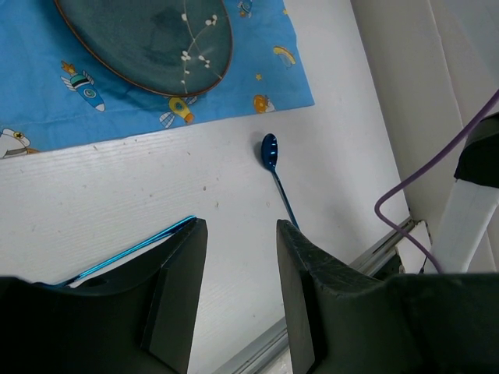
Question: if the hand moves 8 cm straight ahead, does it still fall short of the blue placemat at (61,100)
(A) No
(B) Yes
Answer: (B) Yes

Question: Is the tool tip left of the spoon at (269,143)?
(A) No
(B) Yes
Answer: (B) Yes

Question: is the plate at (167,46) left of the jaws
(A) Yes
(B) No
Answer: (A) Yes

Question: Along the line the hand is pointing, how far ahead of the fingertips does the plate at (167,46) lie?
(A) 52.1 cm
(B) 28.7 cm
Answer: (B) 28.7 cm

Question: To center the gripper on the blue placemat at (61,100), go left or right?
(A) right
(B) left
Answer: (B) left

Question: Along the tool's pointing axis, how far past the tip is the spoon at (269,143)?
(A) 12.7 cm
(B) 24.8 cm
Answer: (B) 24.8 cm

